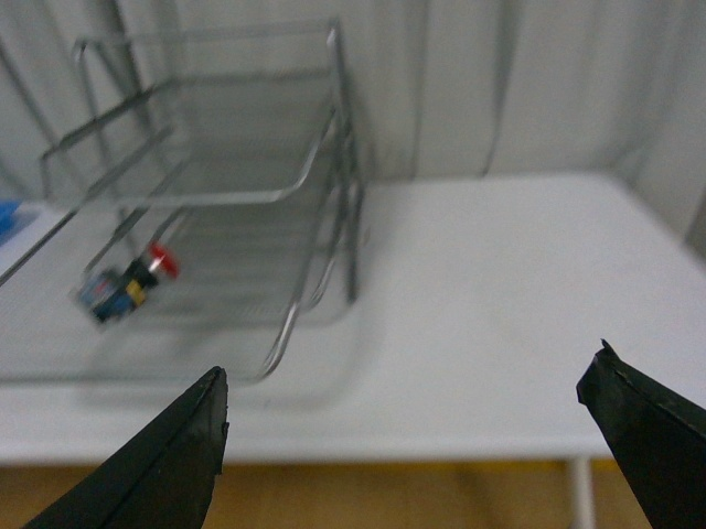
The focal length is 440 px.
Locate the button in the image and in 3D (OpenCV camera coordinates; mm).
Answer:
(127, 283), at (-200, 12, 386)

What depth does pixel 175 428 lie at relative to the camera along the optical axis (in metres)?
0.078

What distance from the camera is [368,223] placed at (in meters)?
0.627

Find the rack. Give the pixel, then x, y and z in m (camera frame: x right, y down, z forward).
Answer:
(345,166), at (-0.009, -0.112, 0.478)

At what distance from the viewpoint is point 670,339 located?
418 millimetres

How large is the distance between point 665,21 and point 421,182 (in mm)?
371

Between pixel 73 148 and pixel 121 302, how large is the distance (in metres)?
0.180

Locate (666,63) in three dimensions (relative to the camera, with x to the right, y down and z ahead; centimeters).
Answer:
(41.8, -27.6, 58.1)

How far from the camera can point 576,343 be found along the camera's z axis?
424 mm

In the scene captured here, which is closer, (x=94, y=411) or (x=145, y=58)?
(x=94, y=411)

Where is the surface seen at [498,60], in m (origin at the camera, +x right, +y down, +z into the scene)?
(0.196, -0.286, 0.593)

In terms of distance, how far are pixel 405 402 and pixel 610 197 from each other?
465mm

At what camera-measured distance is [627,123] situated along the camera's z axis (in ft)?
2.111

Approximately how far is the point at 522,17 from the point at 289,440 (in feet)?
1.871

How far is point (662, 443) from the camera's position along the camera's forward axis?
77 millimetres

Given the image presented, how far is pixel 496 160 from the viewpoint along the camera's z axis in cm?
69.4

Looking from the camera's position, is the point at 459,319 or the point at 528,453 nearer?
the point at 528,453

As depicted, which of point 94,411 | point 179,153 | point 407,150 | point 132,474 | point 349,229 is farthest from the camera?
point 407,150

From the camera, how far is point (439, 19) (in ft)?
1.849
